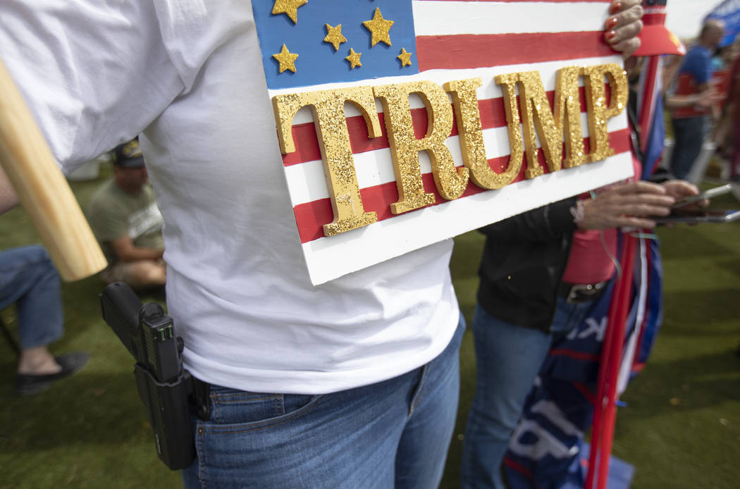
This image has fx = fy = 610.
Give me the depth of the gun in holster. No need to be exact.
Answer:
The gun in holster sits about 26 in away.
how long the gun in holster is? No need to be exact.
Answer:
I'd say 8 in.
